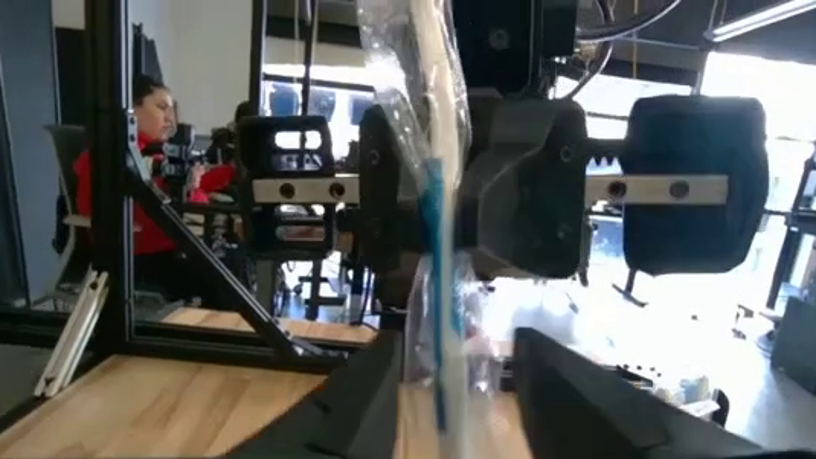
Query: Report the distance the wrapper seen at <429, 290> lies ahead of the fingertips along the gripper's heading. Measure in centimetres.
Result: about 0.8 centimetres
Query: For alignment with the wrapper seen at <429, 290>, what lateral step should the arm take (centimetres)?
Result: left by 0.8 centimetres
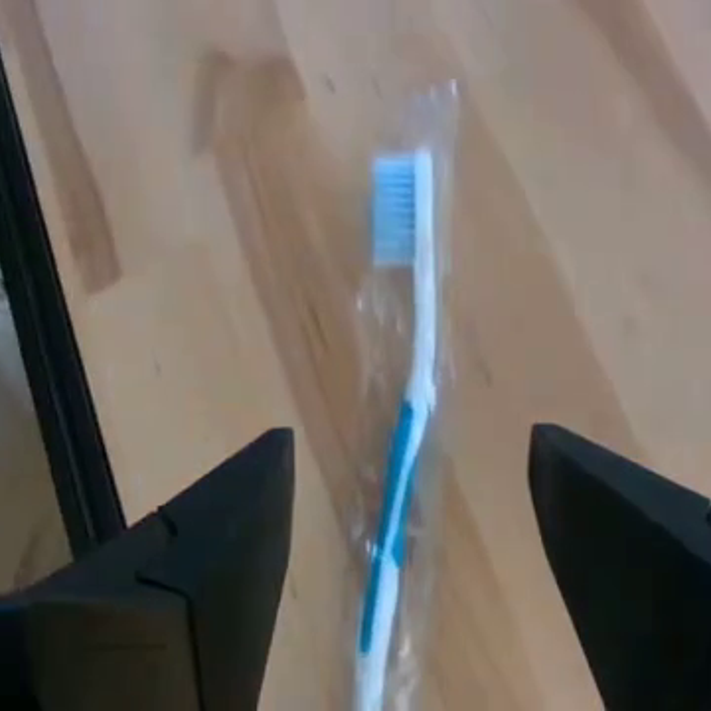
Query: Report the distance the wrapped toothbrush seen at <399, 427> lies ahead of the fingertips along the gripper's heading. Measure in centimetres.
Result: about 4.9 centimetres
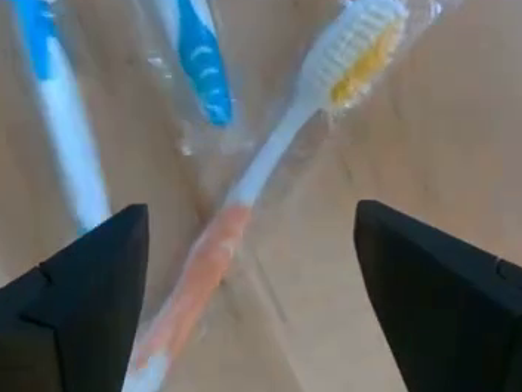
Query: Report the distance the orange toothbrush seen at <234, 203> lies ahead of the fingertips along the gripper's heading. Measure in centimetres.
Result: about 2.5 centimetres
